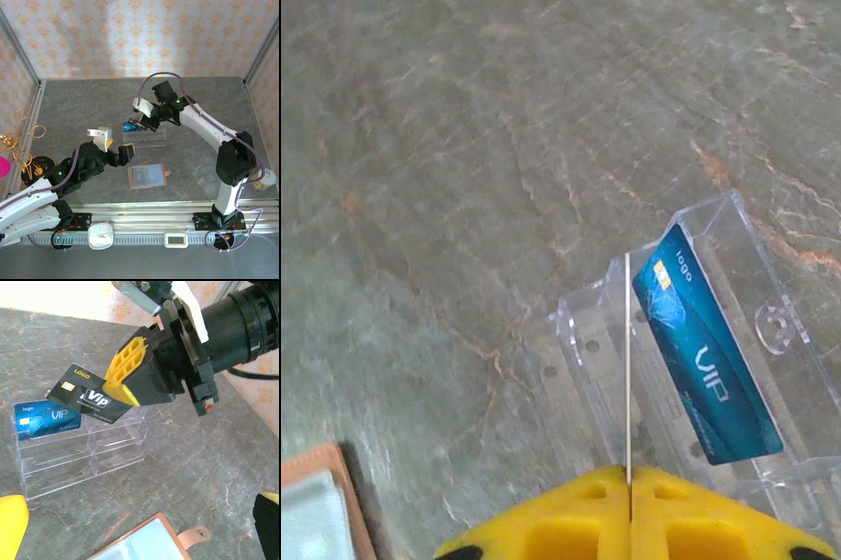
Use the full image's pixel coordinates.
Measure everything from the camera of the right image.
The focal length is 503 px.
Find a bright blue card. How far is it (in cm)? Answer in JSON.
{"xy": [707, 366], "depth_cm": 18.6}
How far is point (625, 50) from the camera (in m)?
0.32
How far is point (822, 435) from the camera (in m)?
0.25
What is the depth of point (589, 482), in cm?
8.3
